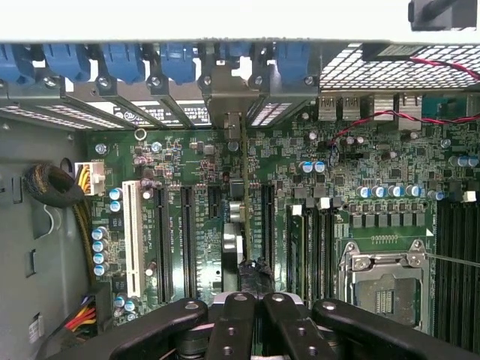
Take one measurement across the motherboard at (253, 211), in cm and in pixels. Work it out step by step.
Real size ~ 27.5 cm
Edges: (92, 207), (438, 217)
Size in pixels = sqrt((438 - 92)**2 + (217 - 207)**2) = 346 px
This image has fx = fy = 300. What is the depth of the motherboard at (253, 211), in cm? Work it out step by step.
Distance = focal length * real size / size in pixels = 300 * 27.5 / 346 = 23.8 cm
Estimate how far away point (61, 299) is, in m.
0.195
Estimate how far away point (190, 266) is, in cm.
23.1
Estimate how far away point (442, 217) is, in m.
0.235
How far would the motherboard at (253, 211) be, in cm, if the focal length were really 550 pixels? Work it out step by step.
Distance = focal length * real size / size in pixels = 550 * 27.5 / 346 = 43.7 cm
